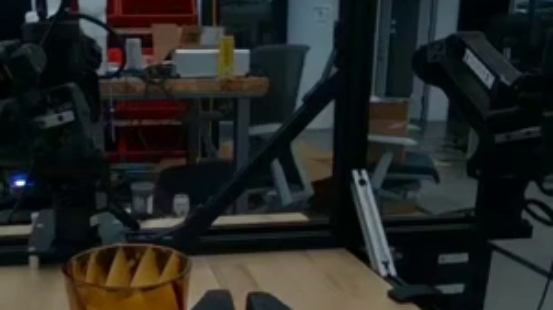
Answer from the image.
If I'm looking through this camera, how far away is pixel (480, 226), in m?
0.850 m.

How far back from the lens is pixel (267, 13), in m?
5.247 m.

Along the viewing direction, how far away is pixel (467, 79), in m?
0.815 m.

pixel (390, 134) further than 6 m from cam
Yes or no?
No.

